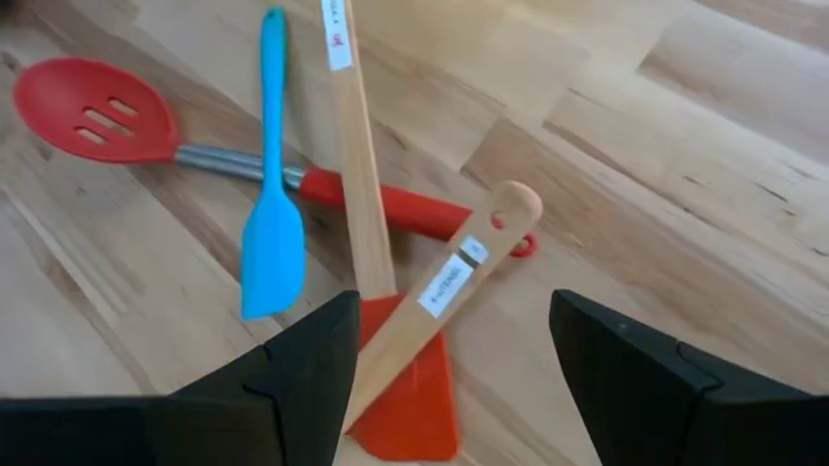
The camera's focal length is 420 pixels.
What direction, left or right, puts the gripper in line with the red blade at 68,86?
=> left
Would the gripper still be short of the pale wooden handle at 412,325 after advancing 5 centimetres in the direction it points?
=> Yes.
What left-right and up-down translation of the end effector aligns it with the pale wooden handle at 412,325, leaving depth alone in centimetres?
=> 1.6 left, then 5.4 down
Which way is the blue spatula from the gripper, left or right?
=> left
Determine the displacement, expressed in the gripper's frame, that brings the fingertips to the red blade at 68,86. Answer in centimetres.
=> 25.0 left, then 5.0 up, then 20.0 forward
